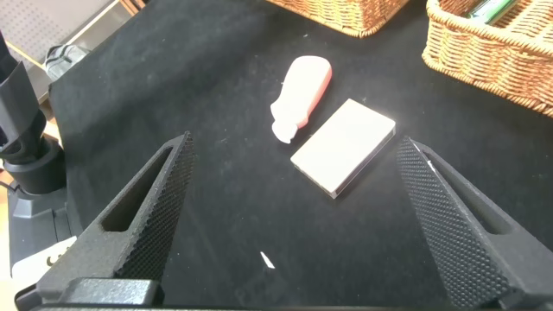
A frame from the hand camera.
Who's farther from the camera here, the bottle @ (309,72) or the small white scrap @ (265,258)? The bottle.
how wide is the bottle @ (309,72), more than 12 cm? No.
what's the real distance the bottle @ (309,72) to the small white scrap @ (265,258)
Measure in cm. 21.9 cm.
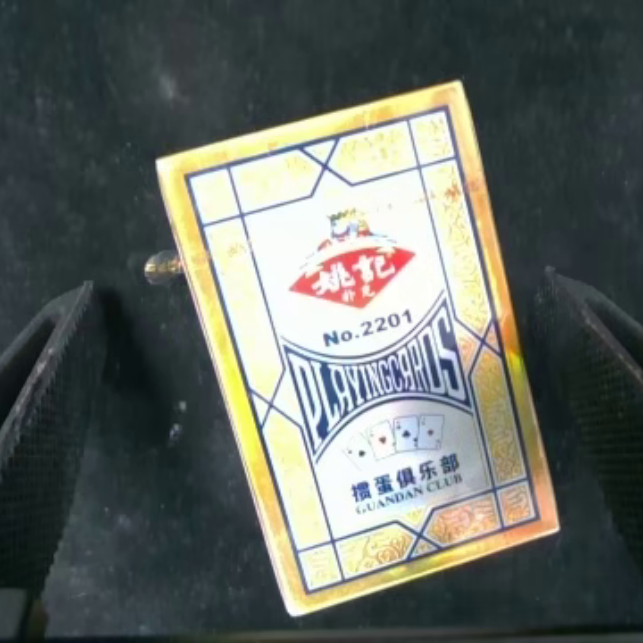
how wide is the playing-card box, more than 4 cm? Yes.
